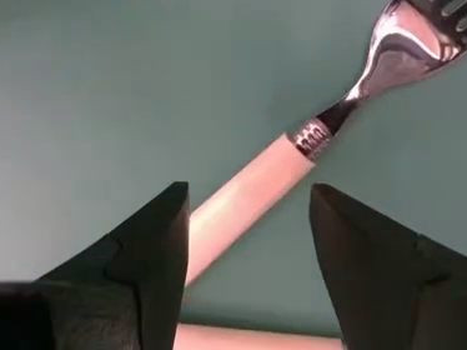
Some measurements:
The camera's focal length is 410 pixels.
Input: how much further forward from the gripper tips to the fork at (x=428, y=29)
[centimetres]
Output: about 0.6 centimetres
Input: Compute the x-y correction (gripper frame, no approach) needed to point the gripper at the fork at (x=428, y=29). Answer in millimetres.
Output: 43 millimetres right and 44 millimetres up
